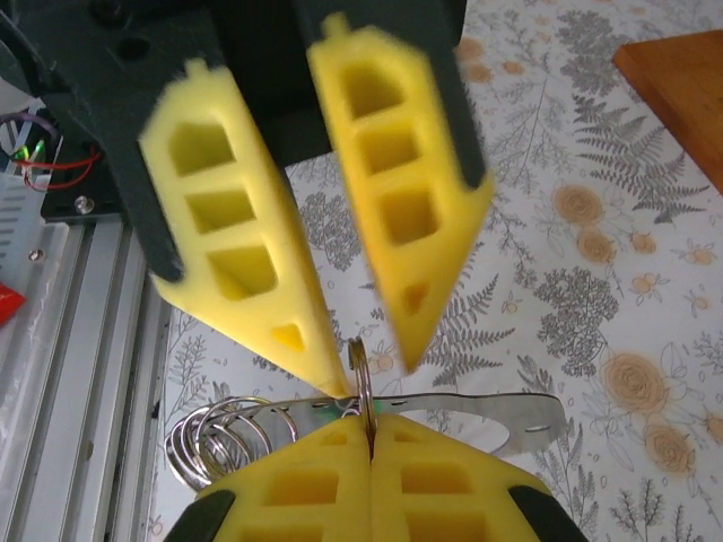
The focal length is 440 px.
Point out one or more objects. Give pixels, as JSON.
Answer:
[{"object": "thin ring", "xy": [359, 366]}]

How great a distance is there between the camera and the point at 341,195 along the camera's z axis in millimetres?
362

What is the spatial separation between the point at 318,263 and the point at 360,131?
0.255 meters

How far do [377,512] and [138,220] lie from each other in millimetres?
62

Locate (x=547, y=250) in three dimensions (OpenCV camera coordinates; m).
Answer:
(0.141, -0.016, 0.339)

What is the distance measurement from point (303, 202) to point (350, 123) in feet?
0.937

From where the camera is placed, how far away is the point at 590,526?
9.78 inches

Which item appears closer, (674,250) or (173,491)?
(173,491)

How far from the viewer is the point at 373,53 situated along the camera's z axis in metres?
0.079

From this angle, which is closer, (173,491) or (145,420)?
(173,491)

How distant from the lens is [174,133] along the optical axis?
7.8 cm

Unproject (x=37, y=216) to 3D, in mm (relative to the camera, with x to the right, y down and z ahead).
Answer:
(-260, -43, 347)

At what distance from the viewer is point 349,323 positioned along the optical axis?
0.308 meters

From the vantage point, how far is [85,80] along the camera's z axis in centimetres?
8.1

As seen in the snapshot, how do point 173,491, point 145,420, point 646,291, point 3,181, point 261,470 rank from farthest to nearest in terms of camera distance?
point 3,181
point 646,291
point 145,420
point 173,491
point 261,470

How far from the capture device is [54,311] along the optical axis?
307mm

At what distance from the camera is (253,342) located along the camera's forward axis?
0.080 m

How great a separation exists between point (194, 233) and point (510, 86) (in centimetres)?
43.1
